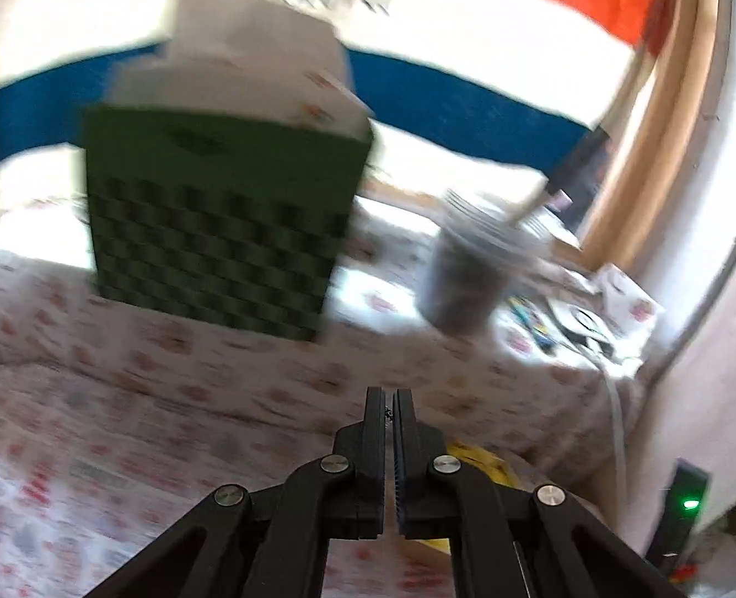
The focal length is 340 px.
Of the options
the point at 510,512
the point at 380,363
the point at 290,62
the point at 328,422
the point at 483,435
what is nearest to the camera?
the point at 510,512

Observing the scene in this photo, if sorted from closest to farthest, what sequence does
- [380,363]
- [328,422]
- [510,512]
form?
[510,512]
[380,363]
[328,422]

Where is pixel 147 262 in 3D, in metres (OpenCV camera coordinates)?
(-0.134, -0.023, 0.173)

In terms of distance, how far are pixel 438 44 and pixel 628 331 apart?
0.391m

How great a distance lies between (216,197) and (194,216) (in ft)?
0.057

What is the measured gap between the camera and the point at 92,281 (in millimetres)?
177

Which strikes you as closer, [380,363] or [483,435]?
[380,363]

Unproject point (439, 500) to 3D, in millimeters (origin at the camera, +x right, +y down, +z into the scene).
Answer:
(16, 48, 69)

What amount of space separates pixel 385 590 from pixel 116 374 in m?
0.310

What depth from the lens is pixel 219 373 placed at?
0.862ft

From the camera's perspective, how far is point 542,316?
330 millimetres

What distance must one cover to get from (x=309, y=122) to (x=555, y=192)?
0.176 m

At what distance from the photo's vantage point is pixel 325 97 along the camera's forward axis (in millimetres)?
145

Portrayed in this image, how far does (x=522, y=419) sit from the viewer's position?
320mm

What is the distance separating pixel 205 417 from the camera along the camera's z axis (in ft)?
0.941

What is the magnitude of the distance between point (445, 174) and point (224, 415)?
299mm

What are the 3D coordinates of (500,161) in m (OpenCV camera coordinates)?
(0.101, -0.106, 0.232)

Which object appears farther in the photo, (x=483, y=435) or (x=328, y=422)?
(x=483, y=435)

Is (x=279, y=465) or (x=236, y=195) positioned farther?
(x=279, y=465)

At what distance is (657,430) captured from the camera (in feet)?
0.918

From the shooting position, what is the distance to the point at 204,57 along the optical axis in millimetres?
131

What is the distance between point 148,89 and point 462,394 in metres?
0.327

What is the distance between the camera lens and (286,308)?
0.657 ft
